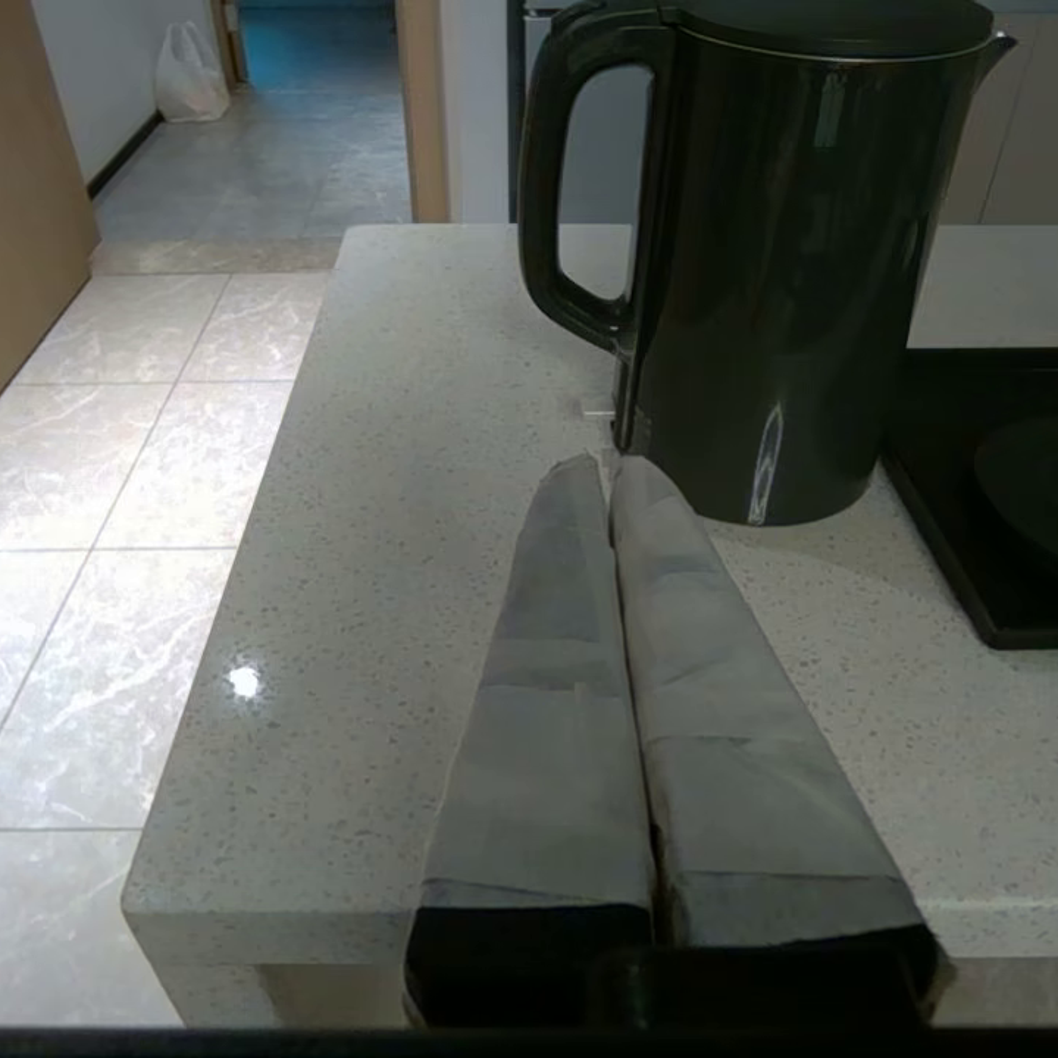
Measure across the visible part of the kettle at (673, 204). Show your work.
Actual size ≈ 18.4 cm
Edges: (521, 154), (919, 285)
Size in the image = √((919 − 521)² + (285 − 154)²) = 419 px
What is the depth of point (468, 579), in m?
0.451
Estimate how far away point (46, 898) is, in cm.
126.7
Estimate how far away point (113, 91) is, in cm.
358.0
